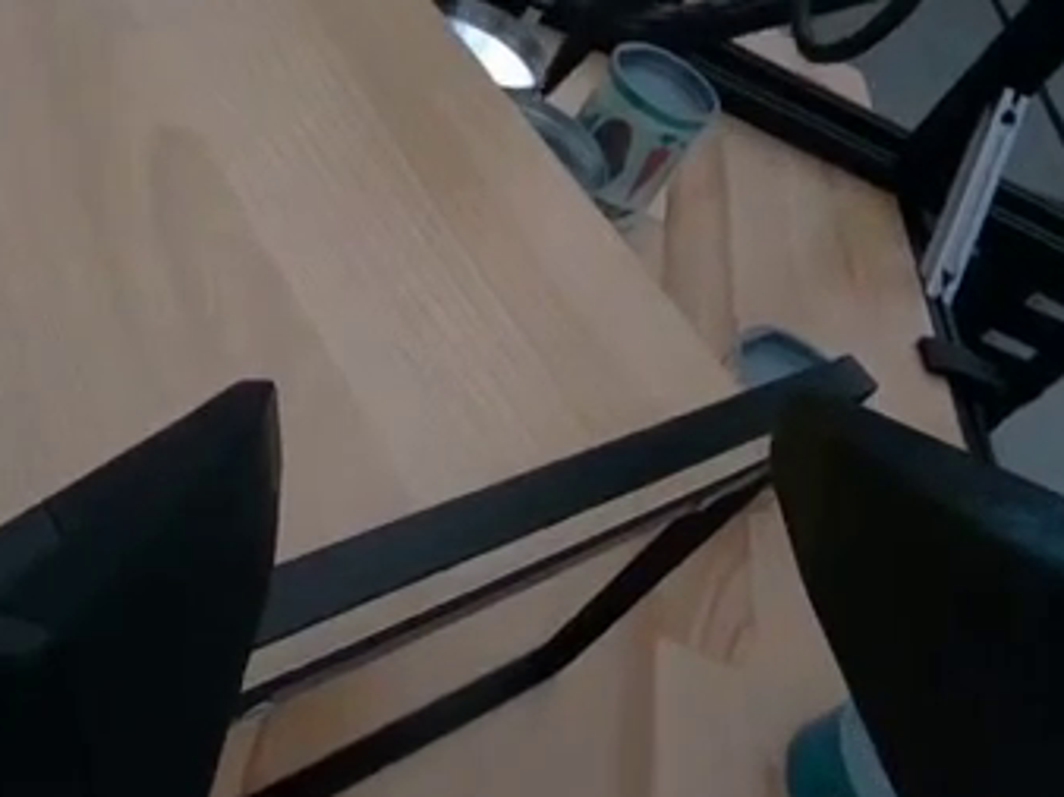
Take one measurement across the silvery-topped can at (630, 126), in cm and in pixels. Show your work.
Real size ≈ 5.6 cm
Edges: (593, 97), (677, 163)
Size in pixels = √((677 - 593)² + (163 - 97)²) = 107 px
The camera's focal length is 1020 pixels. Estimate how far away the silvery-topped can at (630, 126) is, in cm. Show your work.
Depth = focal length × real size / size in pixels = 1020 × 5.6 / 107 = 53.4 cm
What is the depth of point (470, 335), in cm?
25.1
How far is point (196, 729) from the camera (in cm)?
8.2
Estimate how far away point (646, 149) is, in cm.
53.2
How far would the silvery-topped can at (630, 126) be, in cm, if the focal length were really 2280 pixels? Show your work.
Depth = focal length × real size / size in pixels = 2280 × 5.6 / 107 = 119.3 cm
